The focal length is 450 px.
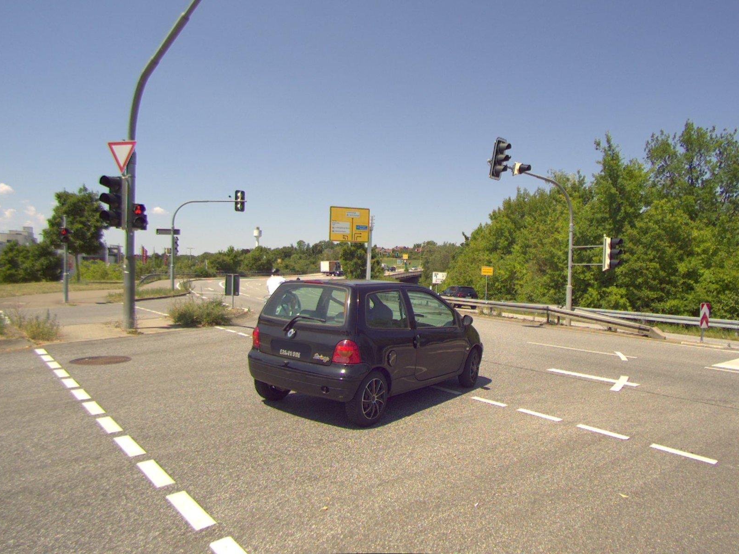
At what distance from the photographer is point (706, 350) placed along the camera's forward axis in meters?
11.3

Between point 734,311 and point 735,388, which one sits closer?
point 735,388

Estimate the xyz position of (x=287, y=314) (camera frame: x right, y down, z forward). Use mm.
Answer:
(-851, 373, 4805)

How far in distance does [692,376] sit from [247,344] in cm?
731

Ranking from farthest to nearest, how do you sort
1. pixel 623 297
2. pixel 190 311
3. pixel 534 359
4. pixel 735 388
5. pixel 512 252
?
pixel 512 252
pixel 623 297
pixel 190 311
pixel 534 359
pixel 735 388

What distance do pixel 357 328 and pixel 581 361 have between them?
238 inches

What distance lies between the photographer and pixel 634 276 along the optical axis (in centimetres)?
2295

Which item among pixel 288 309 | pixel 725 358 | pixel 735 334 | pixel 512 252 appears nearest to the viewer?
pixel 288 309

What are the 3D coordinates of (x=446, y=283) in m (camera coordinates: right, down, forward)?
(8.93, 0.73, 52.02)

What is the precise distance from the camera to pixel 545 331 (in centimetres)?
1449

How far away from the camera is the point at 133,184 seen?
11210mm

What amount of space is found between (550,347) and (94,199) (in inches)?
1632

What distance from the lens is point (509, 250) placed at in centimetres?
3767

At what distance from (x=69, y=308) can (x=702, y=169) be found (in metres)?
32.5

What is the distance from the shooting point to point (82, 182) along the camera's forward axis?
1555 inches

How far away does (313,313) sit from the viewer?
167 inches

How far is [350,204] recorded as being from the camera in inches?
1892

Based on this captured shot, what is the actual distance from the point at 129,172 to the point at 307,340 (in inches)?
360

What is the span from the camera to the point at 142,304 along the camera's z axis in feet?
59.9

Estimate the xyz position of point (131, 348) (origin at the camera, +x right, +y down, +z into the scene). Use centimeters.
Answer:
(-425, 123, 829)

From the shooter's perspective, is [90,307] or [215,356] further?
[90,307]

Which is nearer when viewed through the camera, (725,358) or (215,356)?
(215,356)

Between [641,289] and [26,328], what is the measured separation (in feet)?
79.7
